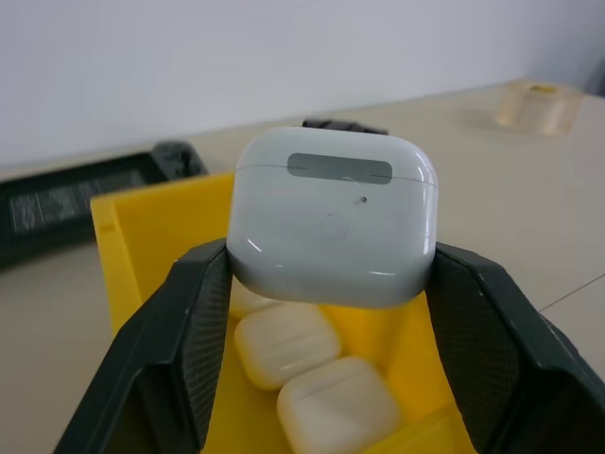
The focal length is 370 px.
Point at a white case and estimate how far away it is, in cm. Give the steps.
Position in the image: (326, 229)
Endpoints: (232, 208), (435, 226)
Size in pixels = √((435 − 232)² + (226 − 208)²) = 204 px
Actual size ≈ 5.1 cm
Distance = focal length × actual size ÷ size in pixels = 370 × 5.1 ÷ 204 = 9.2 cm
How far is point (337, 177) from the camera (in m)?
0.093
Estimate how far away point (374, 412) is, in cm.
18.7
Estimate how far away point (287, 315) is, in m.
0.240
